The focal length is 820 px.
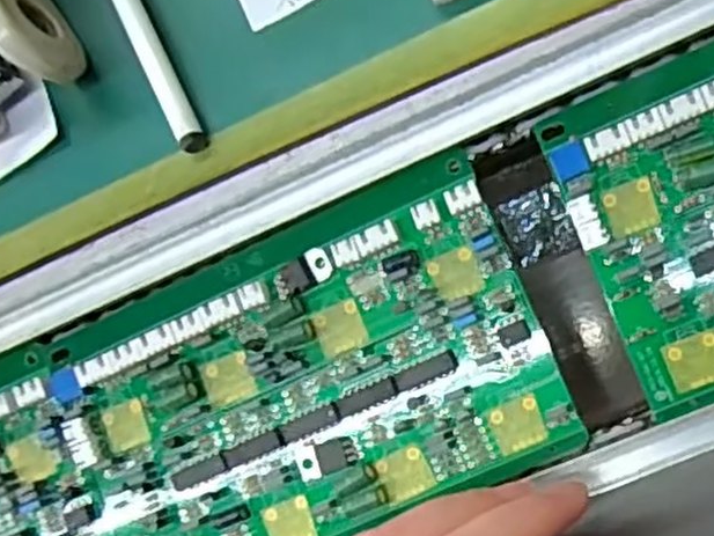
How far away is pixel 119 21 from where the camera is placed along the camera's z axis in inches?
10.85

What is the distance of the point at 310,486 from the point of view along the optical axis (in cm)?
26.0

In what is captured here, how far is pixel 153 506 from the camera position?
278 mm

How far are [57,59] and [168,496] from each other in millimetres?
137

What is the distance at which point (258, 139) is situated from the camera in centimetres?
25.8

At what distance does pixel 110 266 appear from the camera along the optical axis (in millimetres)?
281

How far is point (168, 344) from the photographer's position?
27.7 centimetres

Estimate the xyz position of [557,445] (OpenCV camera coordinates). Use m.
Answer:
(0.061, 0.054, 0.238)

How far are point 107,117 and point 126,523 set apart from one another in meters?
0.131

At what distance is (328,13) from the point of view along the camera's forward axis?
0.867ft

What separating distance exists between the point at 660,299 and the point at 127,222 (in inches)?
6.49

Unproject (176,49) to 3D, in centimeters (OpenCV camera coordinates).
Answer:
(-5.3, -6.6, 27.6)

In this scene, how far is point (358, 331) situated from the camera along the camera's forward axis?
10.33 inches

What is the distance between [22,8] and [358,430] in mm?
159

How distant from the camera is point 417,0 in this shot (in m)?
0.254

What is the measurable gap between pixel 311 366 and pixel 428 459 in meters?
0.047

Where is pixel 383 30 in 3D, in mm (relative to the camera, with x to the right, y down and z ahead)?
(10, -71, 259)

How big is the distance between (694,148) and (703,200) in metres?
0.015
